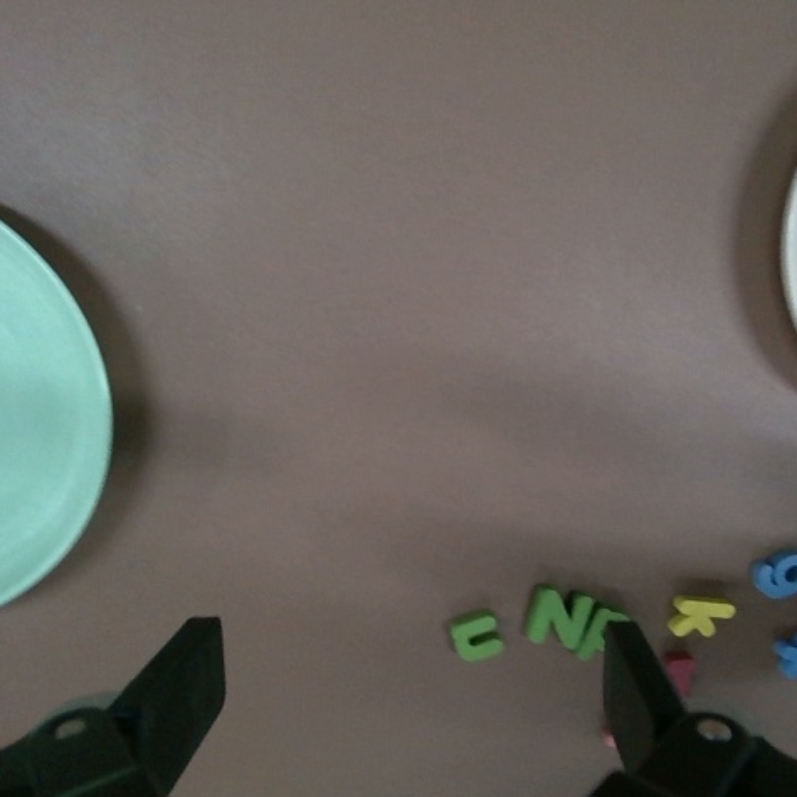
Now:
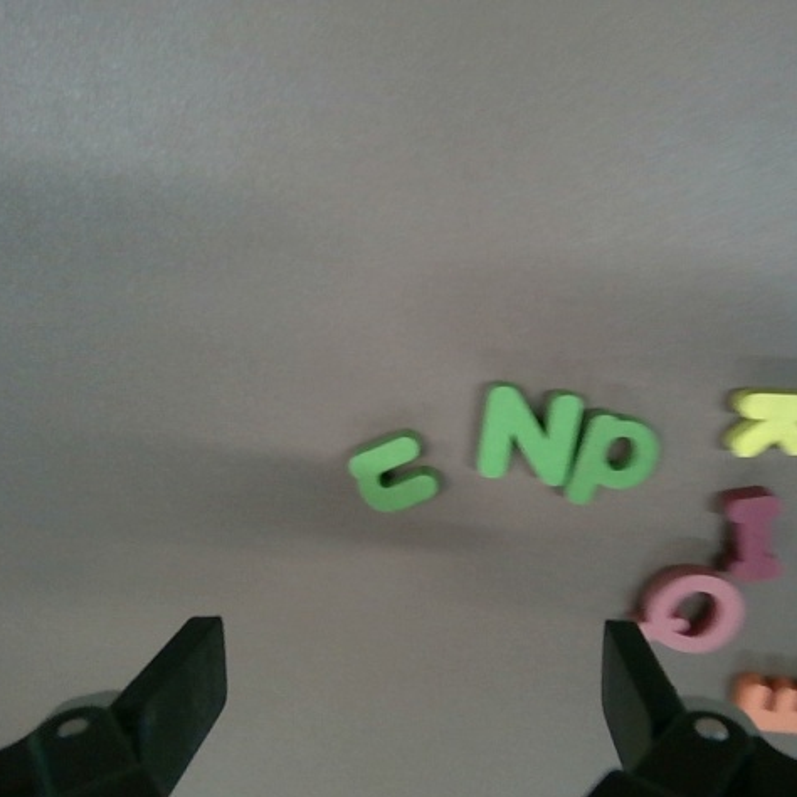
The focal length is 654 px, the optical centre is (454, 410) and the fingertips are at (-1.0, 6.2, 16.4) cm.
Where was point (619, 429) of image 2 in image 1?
[611, 616]
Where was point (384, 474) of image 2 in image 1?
[472, 637]
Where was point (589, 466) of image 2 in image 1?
[592, 638]
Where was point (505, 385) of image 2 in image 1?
[549, 588]
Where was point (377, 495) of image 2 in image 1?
[466, 650]
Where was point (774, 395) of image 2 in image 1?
[696, 602]
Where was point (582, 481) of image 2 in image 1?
[587, 647]
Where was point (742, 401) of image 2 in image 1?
[679, 603]
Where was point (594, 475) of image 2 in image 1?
[594, 643]
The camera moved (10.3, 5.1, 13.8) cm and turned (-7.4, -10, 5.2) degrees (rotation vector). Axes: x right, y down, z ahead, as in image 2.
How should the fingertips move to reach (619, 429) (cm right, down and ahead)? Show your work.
Same point in image 1: (611, 616)
Lens distortion: small
With the camera's turn undone = (611, 616) rotated by (7.4, 10, -5.2) degrees = (746, 515)
Parallax in x = 746 - 619 = 127 px
Pixels from centre = 746 - 454 = 292 px
Depth = (focal length × move right - pixels from centre × move ahead) / parallax = (654 × 10.3 - 292 × 13.8) / 127 = (6736.2 - 4029.6) / 127 = 2706.6 / 127 = 21.3 cm
Right of the camera = (x - centre x) × depth / focal length = (619 - 454) × 21.3 / 654 = 5.4 cm
Down from the camera = (y - centre y) × depth / focal length = (429 - 410) × 21.3 / 654 = 0.6 cm
From the fingertips = (right, down, depth) - fingertips = (5.4, 0.6, 21.3) - (-1.0, 6.2, 16.4) = (6.4, -5.6, 4.9) cm
Between the fingers? no
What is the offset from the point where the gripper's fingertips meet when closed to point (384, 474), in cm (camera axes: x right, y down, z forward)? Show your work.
Same point in image 1: (472, 637)
Lens distortion: small
With the camera's turn undone = (472, 637) rotated by (7.4, 10, -5.2) degrees = (602, 542)
Parallax in x = 602 - 384 = 218 px
Pixels from centre = 602 - 454 = 148 px
Depth = (focal length × move right - pixels from centre × move ahead) / parallax = (654 × 10.3 - 148 × 13.8) / 218 = (6736.2 - 2042.4) / 218 = 4693.8 / 218 = 21.5 cm
Right of the camera = (x - centre x) × depth / focal length = (384 - 454) × 21.5 / 654 = -2.3 cm
Down from the camera = (y - centre y) × depth / focal length = (474 - 410) × 21.5 / 654 = 2.1 cm
From the fingertips = (right, down, depth) - fingertips = (-2.3, 2.1, 21.5) - (-1.0, 6.2, 16.4) = (-1.3, -4.1, 5.1) cm
Between the fingers? no
